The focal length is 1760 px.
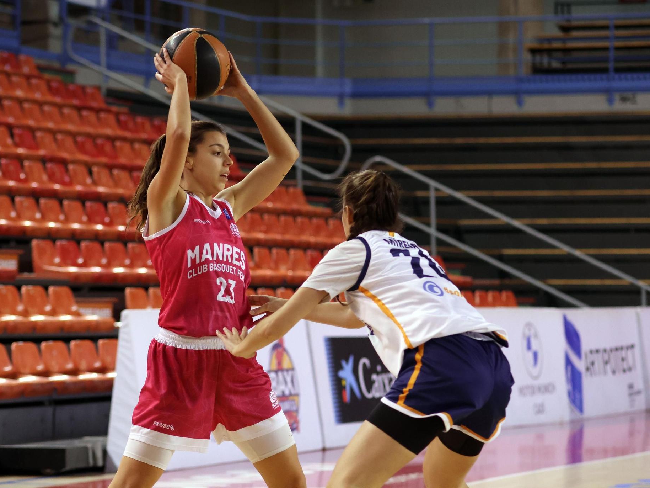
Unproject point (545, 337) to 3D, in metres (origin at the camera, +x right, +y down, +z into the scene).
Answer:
(2.15, 0.91, 17.20)

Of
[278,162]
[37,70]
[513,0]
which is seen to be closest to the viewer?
[278,162]

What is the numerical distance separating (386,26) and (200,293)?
27.6m

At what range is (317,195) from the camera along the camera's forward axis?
2587 centimetres

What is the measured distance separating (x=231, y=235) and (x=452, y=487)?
1.10 m

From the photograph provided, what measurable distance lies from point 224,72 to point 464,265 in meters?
19.6

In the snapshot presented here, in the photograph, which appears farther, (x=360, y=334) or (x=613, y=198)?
(x=613, y=198)

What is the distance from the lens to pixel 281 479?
5.65m

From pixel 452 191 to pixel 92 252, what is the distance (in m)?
9.26

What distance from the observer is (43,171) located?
60.3ft

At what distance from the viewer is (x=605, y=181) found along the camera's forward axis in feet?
85.6

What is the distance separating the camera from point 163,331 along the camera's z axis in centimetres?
564

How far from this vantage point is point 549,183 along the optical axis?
2645 cm

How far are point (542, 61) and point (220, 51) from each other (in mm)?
22738

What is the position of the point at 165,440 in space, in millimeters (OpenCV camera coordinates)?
(-486, 600, 5388)

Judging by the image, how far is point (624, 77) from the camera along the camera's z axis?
87.9 feet

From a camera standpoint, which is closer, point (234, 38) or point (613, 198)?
point (613, 198)

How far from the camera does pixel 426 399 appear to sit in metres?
5.18

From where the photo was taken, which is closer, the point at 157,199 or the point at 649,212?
the point at 157,199

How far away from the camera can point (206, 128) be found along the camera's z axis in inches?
233

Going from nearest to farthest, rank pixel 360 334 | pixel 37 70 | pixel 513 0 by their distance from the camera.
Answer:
1. pixel 360 334
2. pixel 37 70
3. pixel 513 0

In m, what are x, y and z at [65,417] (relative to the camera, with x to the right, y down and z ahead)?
(-1.86, 1.24, 12.65)

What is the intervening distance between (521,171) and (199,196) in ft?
69.5
